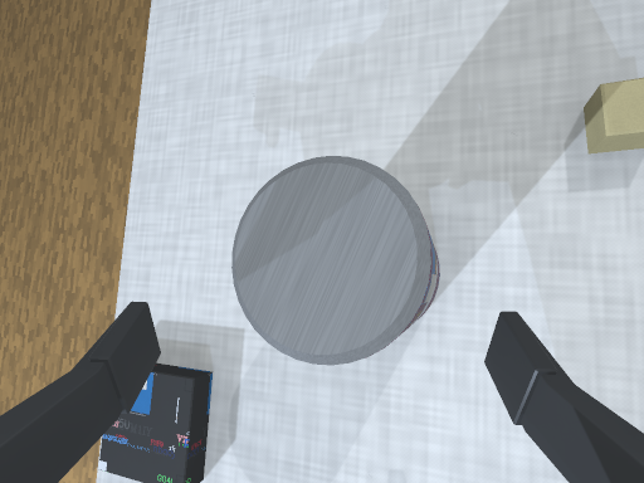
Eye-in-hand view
Looking down the gripper's axis, how far ahead of the tips is the box located at (162, 429)? In centimeters, please. A rough figure will do. Format: JSON -> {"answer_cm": 6}
Is the surface at (547, 48) inside 40 cm of the manipulator's finger tips? Format: JSON -> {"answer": true}
how far forward must the claw go to be level with the cube located at (615, 117)
In centimeters, please. A rough figure will do. Format: JSON -> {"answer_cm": 9}
Give the fingertip-relative position of the can, gripper frame. In centimeters, please. A rough figure will do. Format: JSON Positive means right and down and forward. -> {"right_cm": 0, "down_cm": -2, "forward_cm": 2}
